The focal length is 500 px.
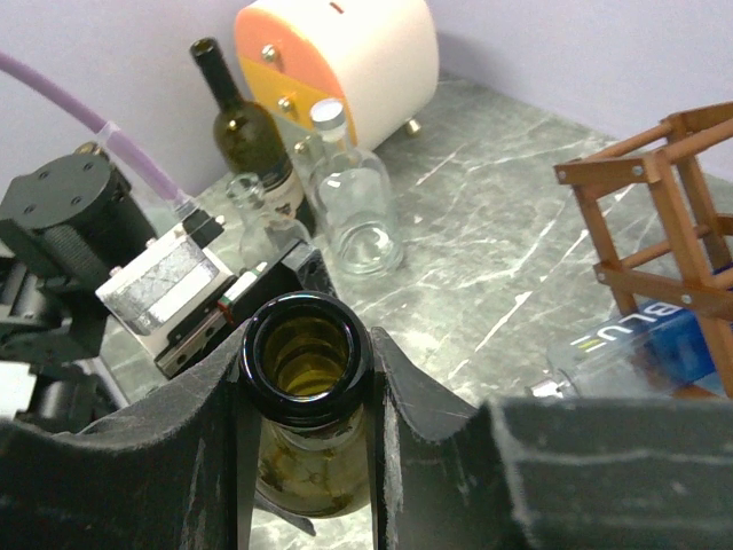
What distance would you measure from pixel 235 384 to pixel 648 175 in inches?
14.38

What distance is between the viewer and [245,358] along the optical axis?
11.4cm

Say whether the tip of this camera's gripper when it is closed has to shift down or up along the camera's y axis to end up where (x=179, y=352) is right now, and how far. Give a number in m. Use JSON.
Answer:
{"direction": "down", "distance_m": 0.021}

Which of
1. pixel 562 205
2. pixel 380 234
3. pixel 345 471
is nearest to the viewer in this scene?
pixel 345 471

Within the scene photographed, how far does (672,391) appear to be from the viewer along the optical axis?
17.07 inches

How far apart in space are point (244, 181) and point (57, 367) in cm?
19.9

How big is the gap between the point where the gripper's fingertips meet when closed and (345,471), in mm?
51

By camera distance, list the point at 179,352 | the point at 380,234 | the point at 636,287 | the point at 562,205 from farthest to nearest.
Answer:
the point at 562,205
the point at 380,234
the point at 636,287
the point at 179,352

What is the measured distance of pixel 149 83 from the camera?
673 millimetres

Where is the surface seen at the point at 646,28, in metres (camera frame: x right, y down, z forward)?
(0.318, -0.282, 0.580)

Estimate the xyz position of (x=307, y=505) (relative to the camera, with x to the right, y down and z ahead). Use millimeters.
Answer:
(-21, 81, 174)

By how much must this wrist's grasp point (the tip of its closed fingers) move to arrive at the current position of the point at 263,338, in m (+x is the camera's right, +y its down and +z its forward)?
(-0.011, -0.002, -0.024)

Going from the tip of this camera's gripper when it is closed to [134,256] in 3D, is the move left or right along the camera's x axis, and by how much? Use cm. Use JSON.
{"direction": "left", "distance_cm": 11.7}

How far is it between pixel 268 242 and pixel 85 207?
0.21 metres

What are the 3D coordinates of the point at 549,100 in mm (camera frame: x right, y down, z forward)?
(266, -256, 742)

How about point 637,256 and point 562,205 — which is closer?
point 637,256

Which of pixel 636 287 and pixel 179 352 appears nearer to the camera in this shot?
pixel 179 352

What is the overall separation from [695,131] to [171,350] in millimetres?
486

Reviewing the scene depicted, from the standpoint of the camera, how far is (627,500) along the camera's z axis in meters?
0.03

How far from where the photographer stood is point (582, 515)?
3.0 cm

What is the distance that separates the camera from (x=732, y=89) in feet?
1.84

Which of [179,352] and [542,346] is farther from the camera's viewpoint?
[542,346]

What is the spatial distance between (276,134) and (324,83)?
84 millimetres

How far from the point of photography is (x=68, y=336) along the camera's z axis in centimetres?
29.0

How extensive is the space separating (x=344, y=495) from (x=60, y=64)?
648 millimetres

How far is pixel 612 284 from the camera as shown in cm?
47.7

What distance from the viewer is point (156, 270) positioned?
0.20m
